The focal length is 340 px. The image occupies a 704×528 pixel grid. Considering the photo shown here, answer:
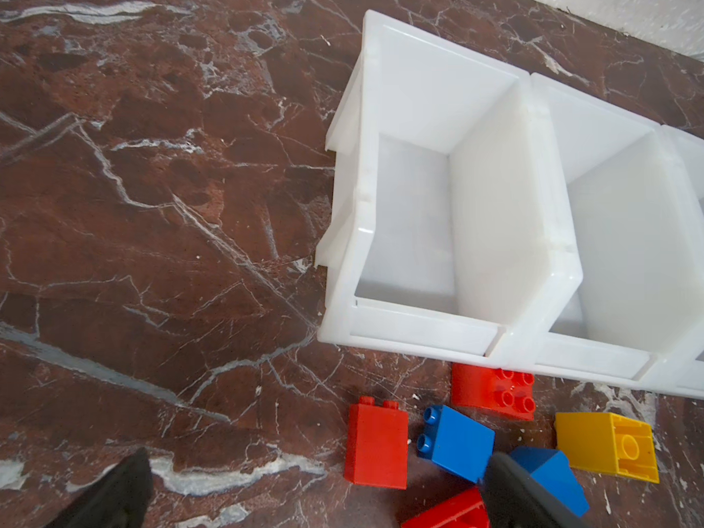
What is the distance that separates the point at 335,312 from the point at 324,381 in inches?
2.09

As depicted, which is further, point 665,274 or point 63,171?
point 665,274

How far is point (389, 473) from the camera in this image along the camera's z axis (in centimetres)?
19.2

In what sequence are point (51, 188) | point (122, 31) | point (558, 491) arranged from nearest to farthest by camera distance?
point (51, 188), point (558, 491), point (122, 31)

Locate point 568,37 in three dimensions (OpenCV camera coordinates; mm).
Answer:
(264, -261, 469)

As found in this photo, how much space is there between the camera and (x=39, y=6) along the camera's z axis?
222 mm

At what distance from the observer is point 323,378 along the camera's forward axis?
8.28 inches

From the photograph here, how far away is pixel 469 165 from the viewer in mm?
276

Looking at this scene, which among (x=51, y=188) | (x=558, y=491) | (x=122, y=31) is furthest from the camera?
(x=122, y=31)

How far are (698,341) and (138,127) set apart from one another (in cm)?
38.5

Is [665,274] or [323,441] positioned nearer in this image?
[323,441]

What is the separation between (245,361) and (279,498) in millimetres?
71

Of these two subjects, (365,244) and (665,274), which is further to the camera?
(665,274)

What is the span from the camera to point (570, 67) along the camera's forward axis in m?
0.445

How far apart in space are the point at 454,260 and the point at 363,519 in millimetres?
172

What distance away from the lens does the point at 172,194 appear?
0.698 ft

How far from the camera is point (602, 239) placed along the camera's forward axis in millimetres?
302

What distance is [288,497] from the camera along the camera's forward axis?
0.181 meters

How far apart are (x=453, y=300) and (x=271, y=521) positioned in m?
0.177

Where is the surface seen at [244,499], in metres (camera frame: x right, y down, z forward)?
(-0.057, 0.116, 0.172)

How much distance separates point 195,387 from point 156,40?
0.773 feet

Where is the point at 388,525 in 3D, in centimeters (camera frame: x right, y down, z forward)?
(2.0, 14.1, 19.7)

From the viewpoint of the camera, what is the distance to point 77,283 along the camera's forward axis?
175mm
